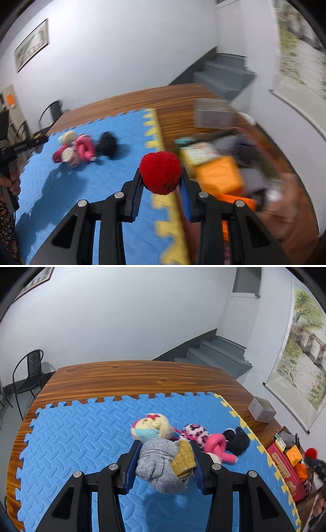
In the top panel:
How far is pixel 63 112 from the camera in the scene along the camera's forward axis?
180.1cm

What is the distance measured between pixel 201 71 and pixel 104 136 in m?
2.027

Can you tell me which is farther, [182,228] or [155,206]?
[155,206]

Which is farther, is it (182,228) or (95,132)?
(95,132)

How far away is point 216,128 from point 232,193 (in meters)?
0.235

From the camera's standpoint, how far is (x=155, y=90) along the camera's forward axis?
2.208 feet

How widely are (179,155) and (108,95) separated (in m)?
1.945

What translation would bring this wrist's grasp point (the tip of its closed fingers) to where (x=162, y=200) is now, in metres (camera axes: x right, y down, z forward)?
(0.003, 0.060, 0.053)

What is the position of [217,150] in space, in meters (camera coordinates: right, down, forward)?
(0.104, 0.021, 0.210)

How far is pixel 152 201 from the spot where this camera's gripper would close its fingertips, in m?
0.083

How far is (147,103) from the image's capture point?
21.25 inches

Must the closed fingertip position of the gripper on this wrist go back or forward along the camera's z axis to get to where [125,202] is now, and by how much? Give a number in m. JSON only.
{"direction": "back", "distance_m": 0.056}

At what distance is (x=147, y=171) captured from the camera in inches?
3.97

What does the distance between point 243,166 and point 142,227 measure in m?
0.183

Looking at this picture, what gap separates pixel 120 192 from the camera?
78 mm

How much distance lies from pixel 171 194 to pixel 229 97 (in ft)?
4.253

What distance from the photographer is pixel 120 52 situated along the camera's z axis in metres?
1.422

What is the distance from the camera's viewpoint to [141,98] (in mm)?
598

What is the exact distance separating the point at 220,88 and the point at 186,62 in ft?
2.774

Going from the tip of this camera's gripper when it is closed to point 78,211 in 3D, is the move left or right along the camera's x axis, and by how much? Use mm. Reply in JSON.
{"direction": "left", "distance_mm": 50}

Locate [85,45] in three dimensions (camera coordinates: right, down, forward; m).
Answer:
(-1.114, -1.390, 1.214)

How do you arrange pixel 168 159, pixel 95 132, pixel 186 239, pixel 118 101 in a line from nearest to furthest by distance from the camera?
pixel 168 159
pixel 186 239
pixel 95 132
pixel 118 101

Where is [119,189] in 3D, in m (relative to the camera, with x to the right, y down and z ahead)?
(-0.073, 0.090, 0.204)

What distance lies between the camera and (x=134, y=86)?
1.795 meters

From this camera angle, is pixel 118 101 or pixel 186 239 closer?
pixel 186 239

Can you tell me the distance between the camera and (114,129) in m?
0.365

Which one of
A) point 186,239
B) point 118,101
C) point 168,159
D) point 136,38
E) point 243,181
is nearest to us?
point 168,159
